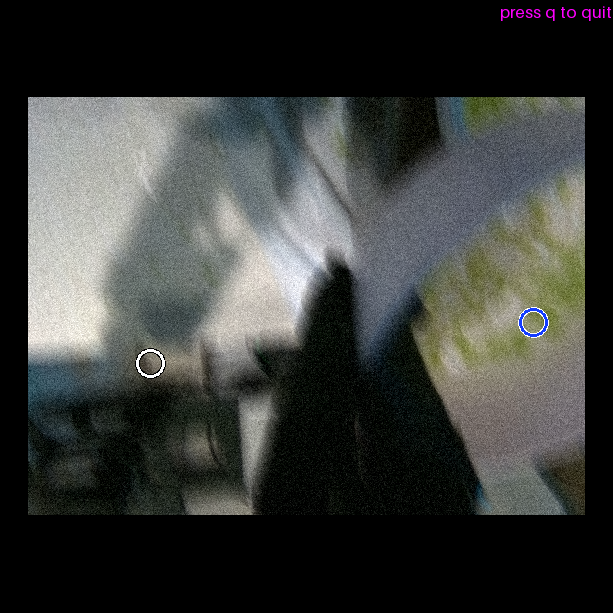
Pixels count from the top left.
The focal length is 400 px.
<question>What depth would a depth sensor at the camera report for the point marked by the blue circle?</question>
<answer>16.1 cm</answer>
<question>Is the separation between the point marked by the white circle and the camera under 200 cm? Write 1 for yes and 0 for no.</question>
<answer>1</answer>
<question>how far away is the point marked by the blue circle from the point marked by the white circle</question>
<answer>140.4 cm</answer>
